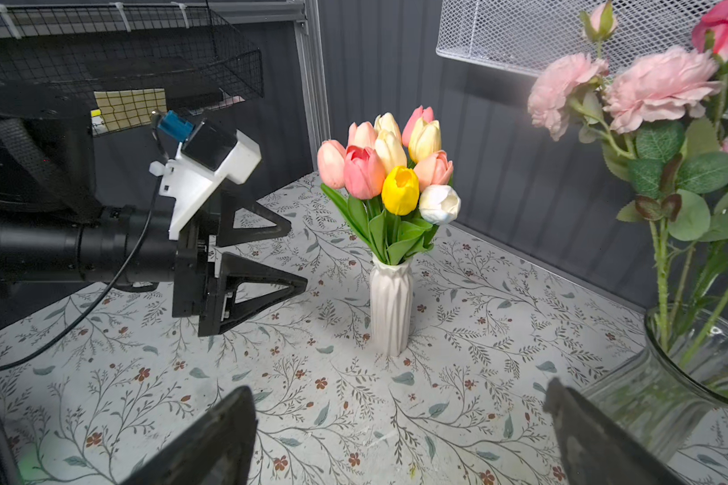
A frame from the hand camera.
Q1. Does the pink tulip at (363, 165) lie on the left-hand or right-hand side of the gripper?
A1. Left.

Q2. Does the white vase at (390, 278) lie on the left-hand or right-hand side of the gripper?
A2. Left.

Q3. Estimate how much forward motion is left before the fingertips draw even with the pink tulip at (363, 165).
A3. 0.182 metres.

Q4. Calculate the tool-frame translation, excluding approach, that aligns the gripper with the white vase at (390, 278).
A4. 0.025 metres left, 0.126 metres down.

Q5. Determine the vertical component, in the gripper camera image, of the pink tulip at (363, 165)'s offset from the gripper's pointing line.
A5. 0.024 metres up.

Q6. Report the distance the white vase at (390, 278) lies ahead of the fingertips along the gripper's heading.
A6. 0.250 metres.

